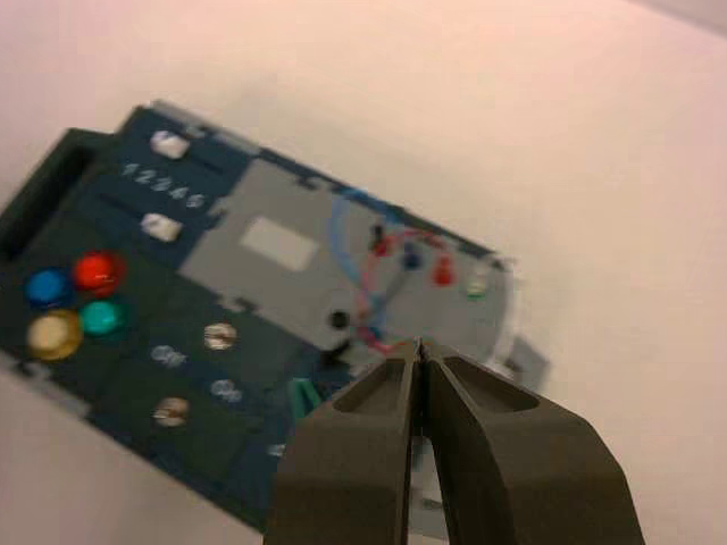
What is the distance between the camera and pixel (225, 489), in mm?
293 millimeters
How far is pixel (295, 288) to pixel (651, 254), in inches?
11.7 inches
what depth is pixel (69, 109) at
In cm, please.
49.8 centimeters
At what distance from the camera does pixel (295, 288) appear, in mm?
326 millimeters
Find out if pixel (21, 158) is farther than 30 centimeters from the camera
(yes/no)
Yes
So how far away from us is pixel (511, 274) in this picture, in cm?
31.1 centimeters
